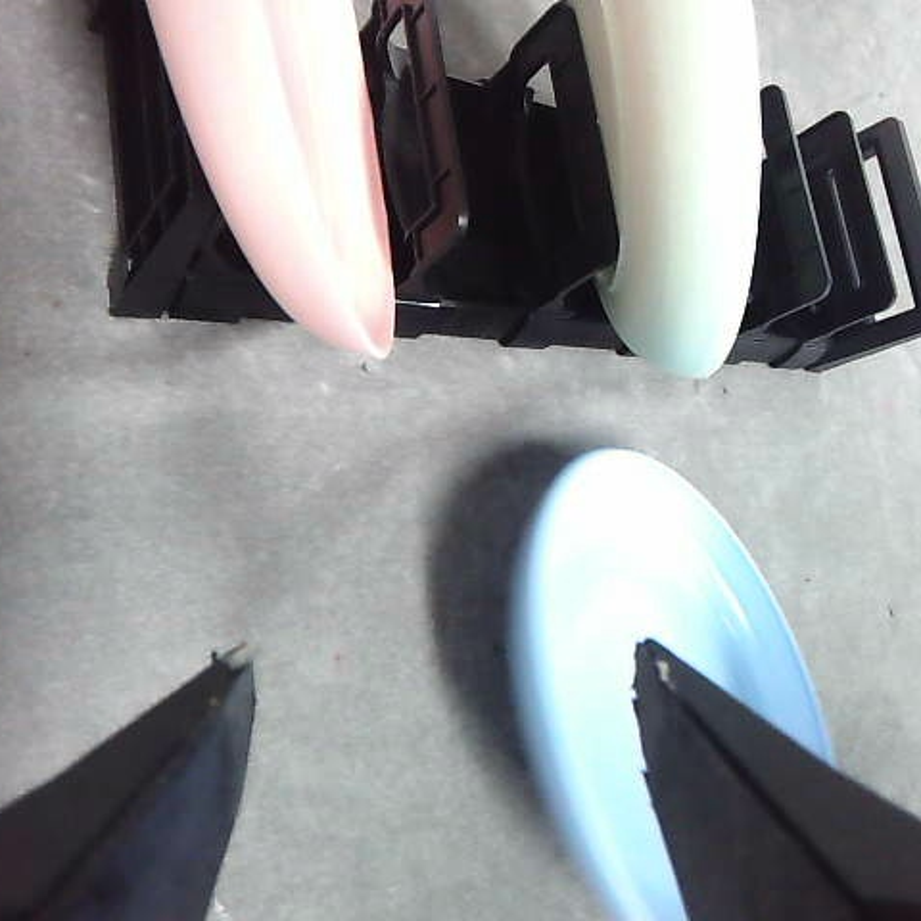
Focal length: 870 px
Where is the black rack at (490, 231) left-right relative to the gripper fingers, and how far? I need it in inches.
=> 0.7 inches right, approximately.
Test item: indicate whether the pale green plate at (672, 173) is located left or right of the gripper.
=> That's right.
In the wrist cam, what up/down offset separates the end effector's pointing axis from the pale green plate at (672, 173)? I need it in inches.
=> Moving 2.4 inches up aligns it.
Along the direction of approach, how far does the black rack at (490, 231) lie ahead of the tips? I need it in inches.
=> 10.5 inches or so.
to reach the pink plate at (288, 156) do the jaws go right? Reply YES or NO.
=> NO
Looking at this photo, what's the depth of the pale green plate at (672, 173)? I need it in inches.
=> 9.8 inches, roughly.
Is the gripper going to be short of the pink plate at (288, 156) even after moving 7.7 inches in the direction it points? Reply YES or NO.
=> NO
